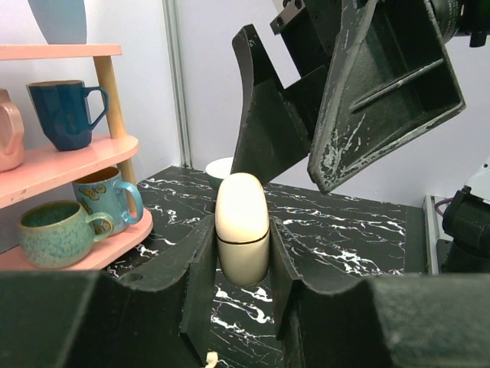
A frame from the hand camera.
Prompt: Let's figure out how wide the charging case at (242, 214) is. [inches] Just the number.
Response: 0.8

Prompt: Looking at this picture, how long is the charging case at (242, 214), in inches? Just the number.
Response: 2.0

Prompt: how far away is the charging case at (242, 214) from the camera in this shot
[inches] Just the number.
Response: 4.7

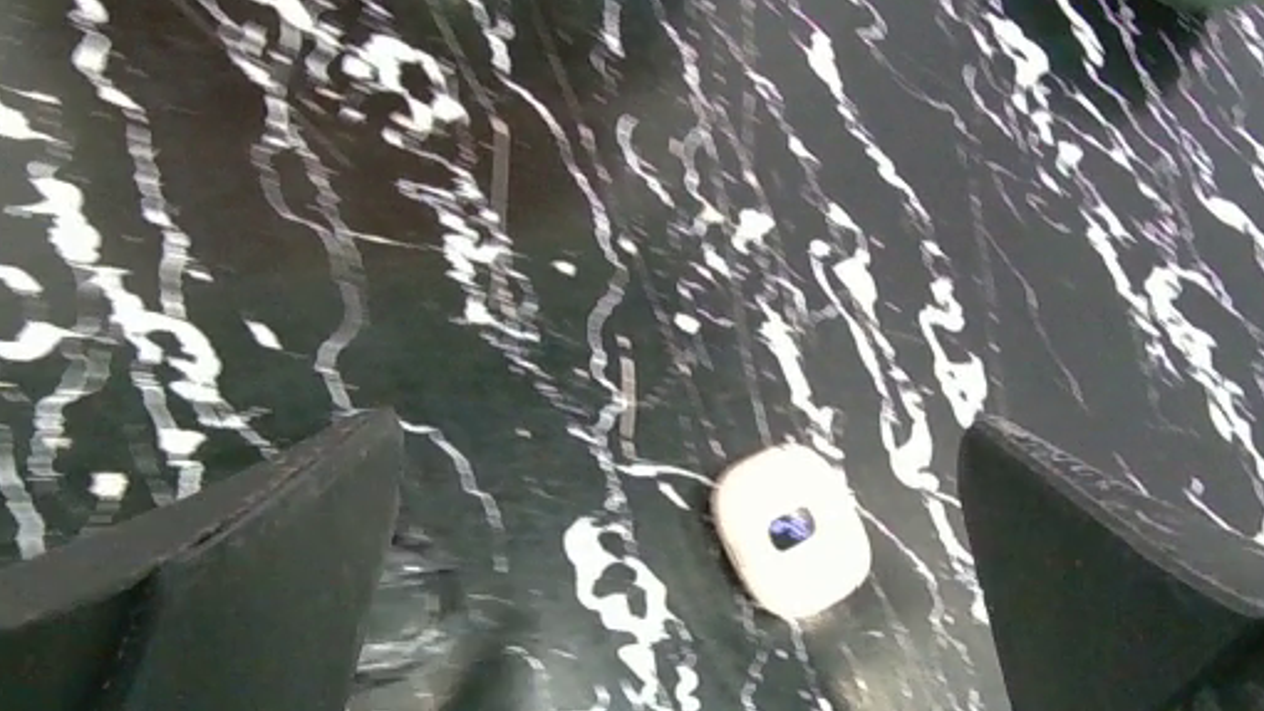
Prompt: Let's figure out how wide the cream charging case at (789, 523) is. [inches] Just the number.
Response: 1.9

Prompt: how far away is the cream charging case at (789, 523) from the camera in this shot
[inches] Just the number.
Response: 12.3

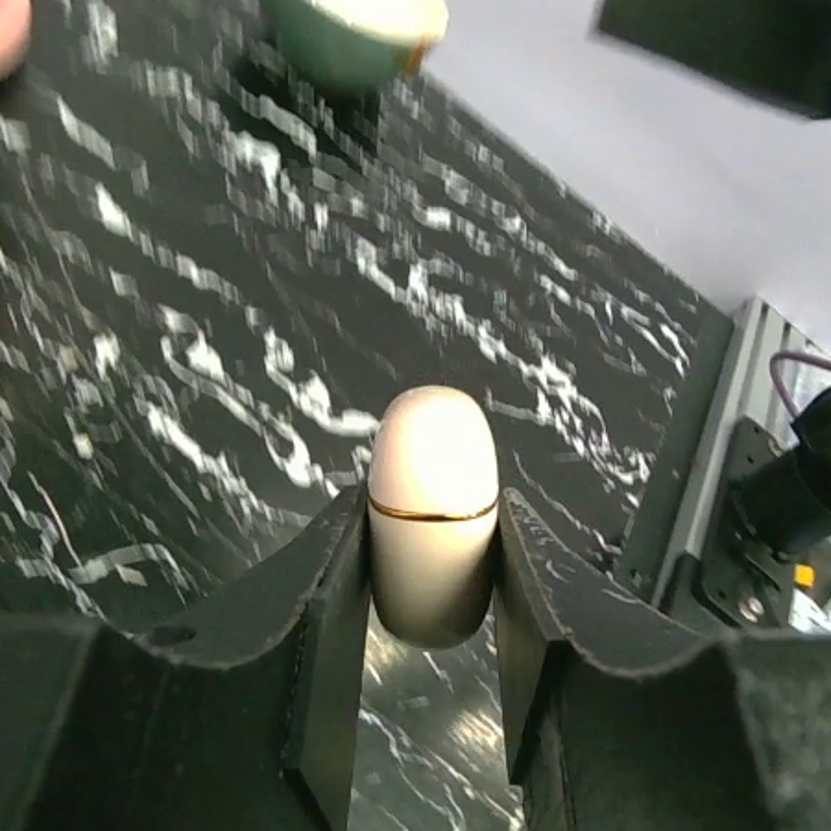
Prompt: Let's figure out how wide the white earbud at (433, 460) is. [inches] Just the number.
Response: 0.8

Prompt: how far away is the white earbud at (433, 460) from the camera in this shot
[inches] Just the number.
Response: 4.7

